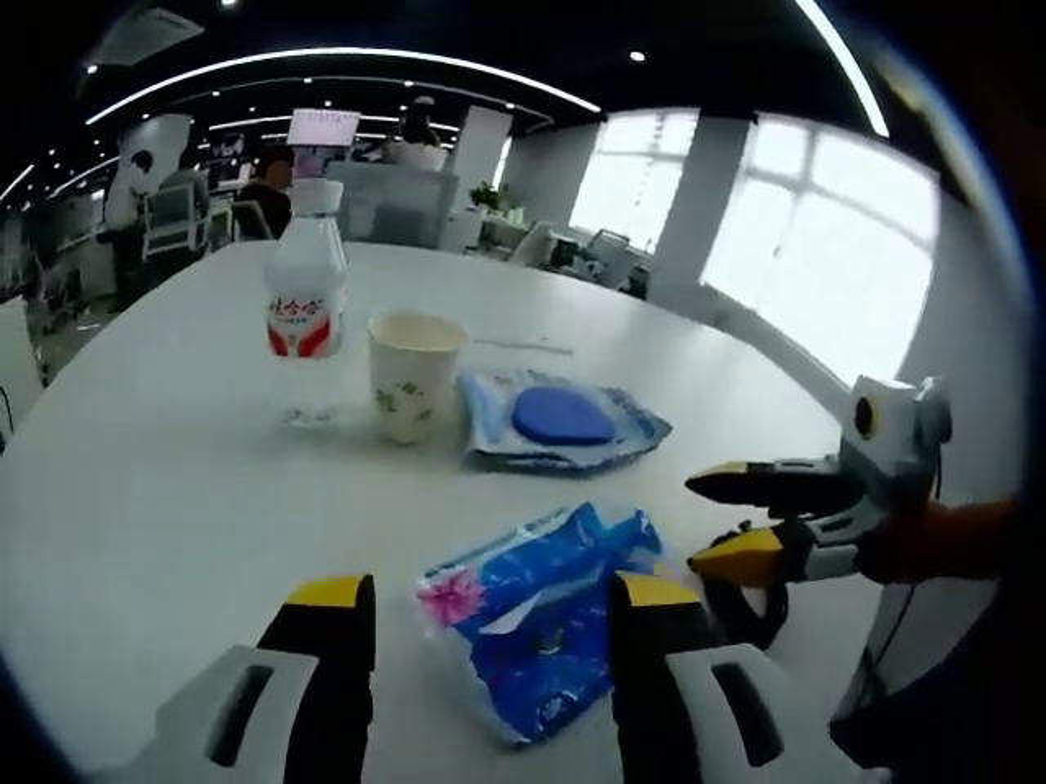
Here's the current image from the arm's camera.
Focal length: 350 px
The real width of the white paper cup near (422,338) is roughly 6.1 cm.
